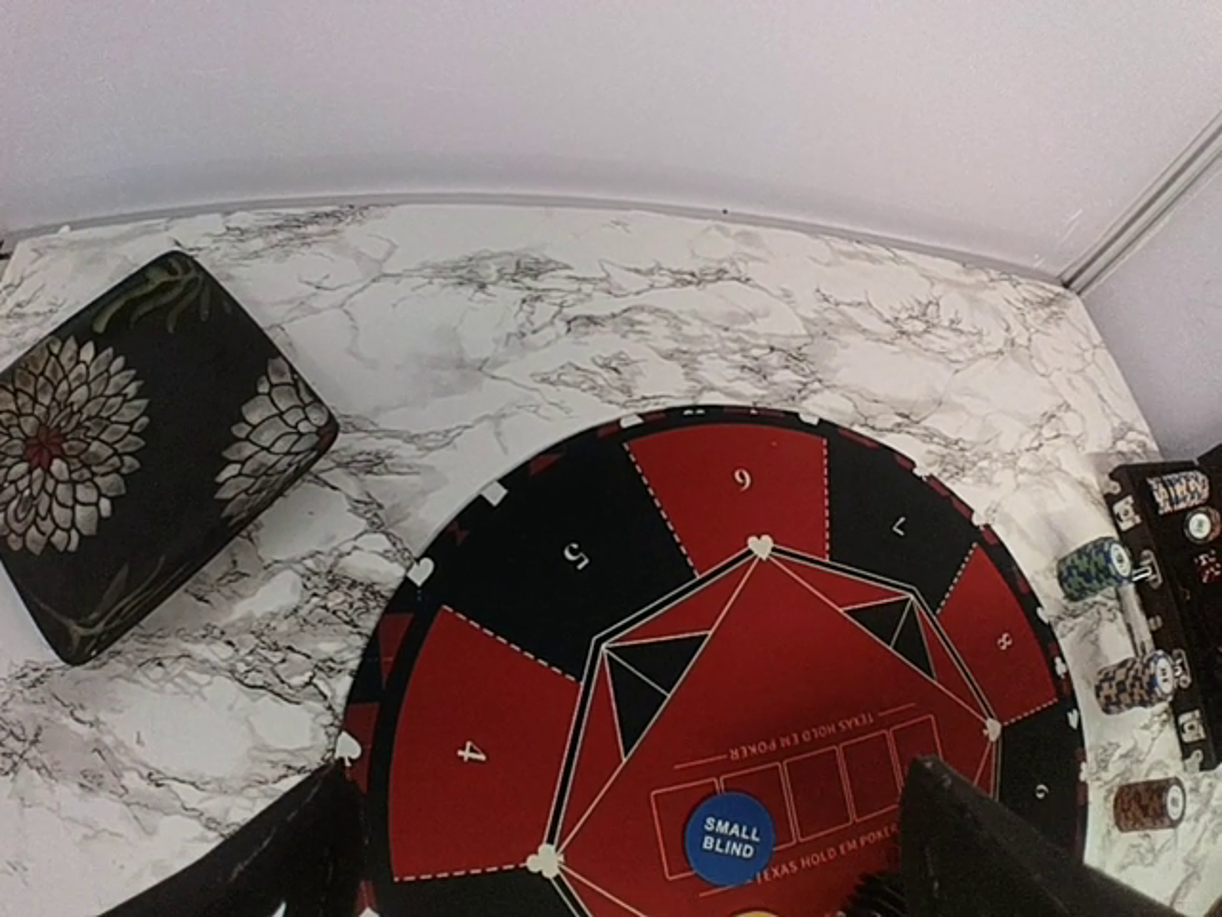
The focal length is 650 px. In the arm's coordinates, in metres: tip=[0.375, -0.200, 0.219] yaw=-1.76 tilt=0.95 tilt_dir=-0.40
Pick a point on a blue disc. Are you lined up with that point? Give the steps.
Blue disc: at (728, 835)
Going straight down, the gripper lands at: (504, 793)
Error right in the picture ≈ 0.110 m
Error up in the picture ≈ -0.023 m
Picture right, in the arm's axes = (cos(yaw), sin(yaw)) = (cos(-1.76), sin(-1.76)) = (-0.188, -0.982)
Picture up, in the arm's axes = (-sin(yaw), cos(yaw)) = (0.982, -0.188)
Move = error right × picture right + error up × picture up = 0.110 × (-0.188, -0.982) + (-0.023) × (0.982, -0.188) = (-0.043, -0.104) m
Goal = tip + move = (0.375, -0.200) + (-0.043, -0.104) = (0.332, -0.304) m
Length of the move = √((-0.043)² + (-0.104)²) = 0.113 m
Lined up (within 0.02 m)? 0.113 ≥ 0.02, so no
